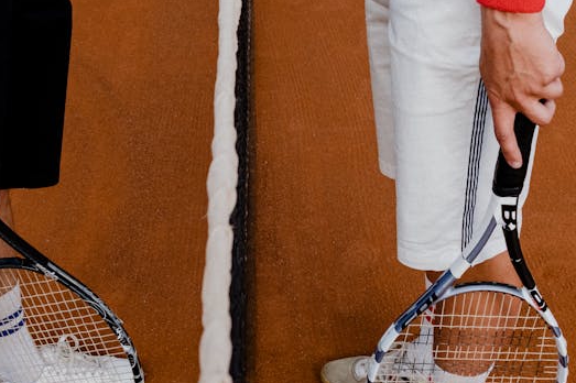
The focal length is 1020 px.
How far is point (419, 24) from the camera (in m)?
1.300
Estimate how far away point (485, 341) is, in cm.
151.8
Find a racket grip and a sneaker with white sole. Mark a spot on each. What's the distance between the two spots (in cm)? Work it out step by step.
Racket grip: at (506, 171), depth: about 131.4 cm
Sneaker with white sole: at (71, 376), depth: about 178.6 cm
Offset in the image plane: about 70.1 cm
Depth offset = 178.6 - 131.4 = 47.2 cm
Straight-line distance = sqrt(offset in the image plane^2 + depth offset^2) = sqrt(70.1^2 + 47.2^2) = 84.5 cm
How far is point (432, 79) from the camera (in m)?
1.324
